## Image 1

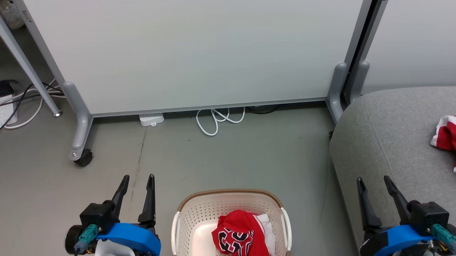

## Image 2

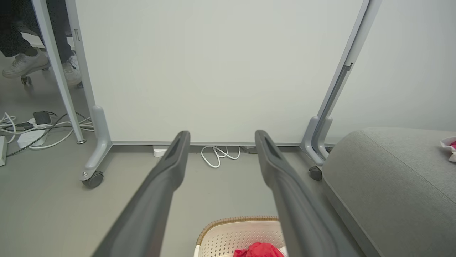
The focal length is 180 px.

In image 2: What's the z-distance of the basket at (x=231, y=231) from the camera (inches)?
17.2 inches
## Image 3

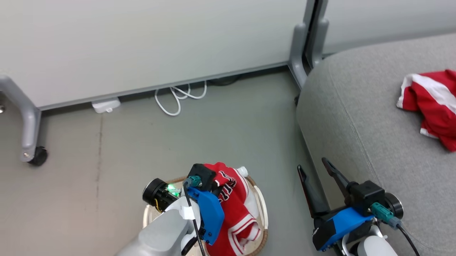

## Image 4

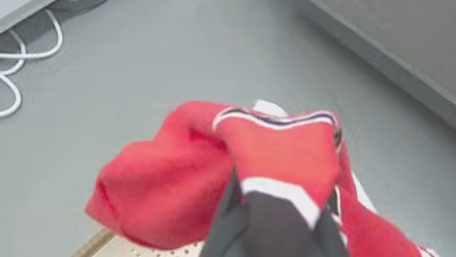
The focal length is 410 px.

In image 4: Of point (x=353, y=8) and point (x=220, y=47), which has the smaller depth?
Point (x=353, y=8)
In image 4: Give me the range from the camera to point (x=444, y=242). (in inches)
18.1 inches
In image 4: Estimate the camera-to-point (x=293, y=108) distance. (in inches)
22.9 inches
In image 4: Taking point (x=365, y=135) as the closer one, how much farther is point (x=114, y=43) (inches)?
5.7 inches
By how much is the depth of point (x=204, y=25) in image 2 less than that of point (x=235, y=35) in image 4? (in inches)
3.6 inches
